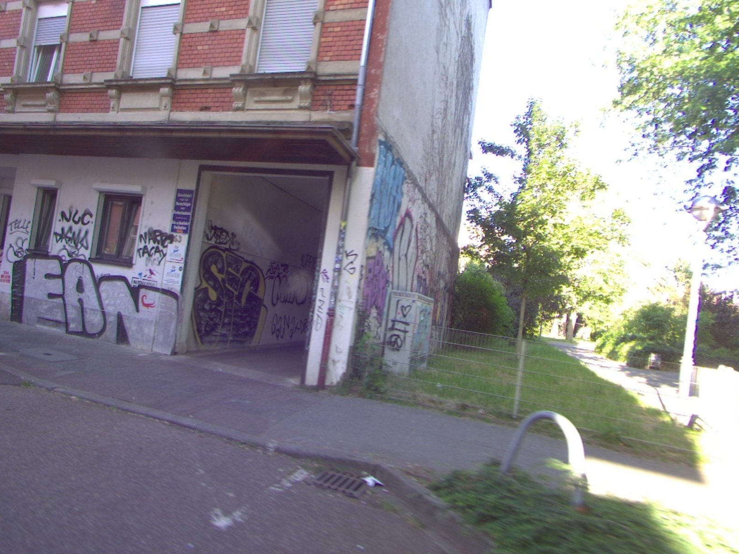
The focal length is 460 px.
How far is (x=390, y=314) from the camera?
28.9 ft

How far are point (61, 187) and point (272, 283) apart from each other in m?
4.76

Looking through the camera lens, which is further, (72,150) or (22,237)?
(22,237)

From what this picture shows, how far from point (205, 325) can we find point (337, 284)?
10.7 ft

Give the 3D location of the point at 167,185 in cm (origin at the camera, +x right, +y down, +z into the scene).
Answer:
(-370, -161, 826)

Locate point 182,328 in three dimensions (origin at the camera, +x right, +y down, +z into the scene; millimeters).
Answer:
(-3354, 890, 8014)

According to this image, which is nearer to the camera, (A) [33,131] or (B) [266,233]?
(A) [33,131]

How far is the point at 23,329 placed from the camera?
28.4ft

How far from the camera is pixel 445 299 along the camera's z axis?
15.9 metres

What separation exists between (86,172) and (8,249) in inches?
99.4

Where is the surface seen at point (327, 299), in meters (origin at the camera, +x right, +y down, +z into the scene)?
(-0.67, 0.34, 7.14)

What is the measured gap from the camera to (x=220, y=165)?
313 inches

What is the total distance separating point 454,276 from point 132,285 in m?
11.9

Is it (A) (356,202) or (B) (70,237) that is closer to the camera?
(A) (356,202)

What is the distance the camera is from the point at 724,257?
742 inches

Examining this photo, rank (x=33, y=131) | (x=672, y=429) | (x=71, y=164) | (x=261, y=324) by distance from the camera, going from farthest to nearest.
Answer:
(x=261, y=324)
(x=71, y=164)
(x=33, y=131)
(x=672, y=429)

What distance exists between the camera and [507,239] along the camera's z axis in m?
17.2

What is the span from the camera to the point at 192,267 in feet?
26.6

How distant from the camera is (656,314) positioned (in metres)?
24.4

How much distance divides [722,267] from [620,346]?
21.5 feet

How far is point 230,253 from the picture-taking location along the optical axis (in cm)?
923

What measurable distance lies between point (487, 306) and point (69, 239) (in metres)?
14.6

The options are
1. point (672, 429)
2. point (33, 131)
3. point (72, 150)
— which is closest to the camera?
point (672, 429)
